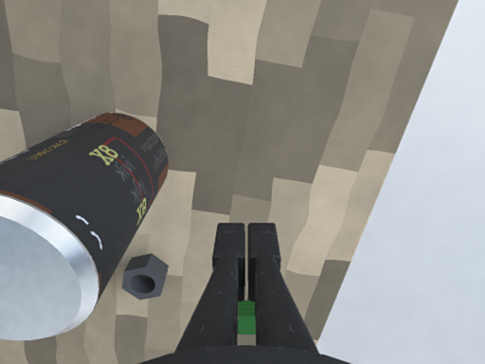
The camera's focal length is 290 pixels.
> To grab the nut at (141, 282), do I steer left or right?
left
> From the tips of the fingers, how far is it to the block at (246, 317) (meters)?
0.165
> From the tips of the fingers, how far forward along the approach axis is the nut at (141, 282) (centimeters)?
9.4
